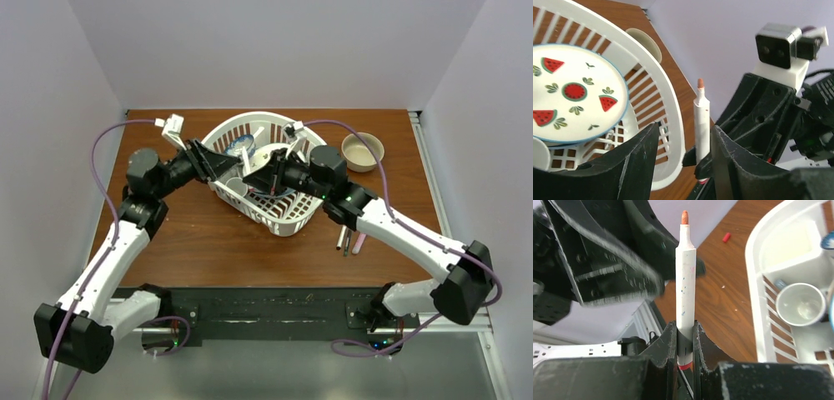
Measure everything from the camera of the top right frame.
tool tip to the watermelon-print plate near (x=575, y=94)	29.8 cm.
